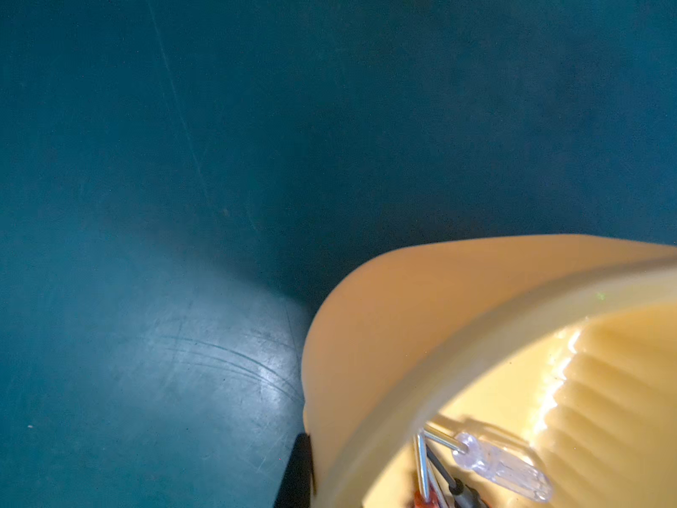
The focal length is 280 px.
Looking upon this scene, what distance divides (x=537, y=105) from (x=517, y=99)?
1.0cm

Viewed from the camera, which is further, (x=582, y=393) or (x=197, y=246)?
(x=582, y=393)

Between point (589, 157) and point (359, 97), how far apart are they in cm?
11.5

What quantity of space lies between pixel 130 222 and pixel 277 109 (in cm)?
7.2

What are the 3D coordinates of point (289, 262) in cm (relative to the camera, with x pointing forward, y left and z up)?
(12.6, 2.3, -0.4)

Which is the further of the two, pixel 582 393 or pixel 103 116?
pixel 582 393

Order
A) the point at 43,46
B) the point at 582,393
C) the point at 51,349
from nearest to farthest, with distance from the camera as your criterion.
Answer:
1. the point at 43,46
2. the point at 51,349
3. the point at 582,393

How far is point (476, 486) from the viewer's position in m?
0.168

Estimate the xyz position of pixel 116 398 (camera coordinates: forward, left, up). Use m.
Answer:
(0.126, 0.105, -0.064)

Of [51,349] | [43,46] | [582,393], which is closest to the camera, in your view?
[43,46]

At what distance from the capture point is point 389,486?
15.4cm

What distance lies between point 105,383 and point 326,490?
12.5 centimetres

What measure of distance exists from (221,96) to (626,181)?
0.633 feet

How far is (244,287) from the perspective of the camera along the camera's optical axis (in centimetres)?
12.5

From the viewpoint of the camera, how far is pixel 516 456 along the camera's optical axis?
165 millimetres

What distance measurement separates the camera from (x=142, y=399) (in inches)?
5.07

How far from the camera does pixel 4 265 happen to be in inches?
4.02

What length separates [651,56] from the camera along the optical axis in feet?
0.446

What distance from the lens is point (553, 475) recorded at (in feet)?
0.512

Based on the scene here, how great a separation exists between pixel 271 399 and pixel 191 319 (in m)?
0.057

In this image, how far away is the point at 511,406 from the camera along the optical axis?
15.9 cm

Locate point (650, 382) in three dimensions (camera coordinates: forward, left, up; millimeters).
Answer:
(119, -122, -47)
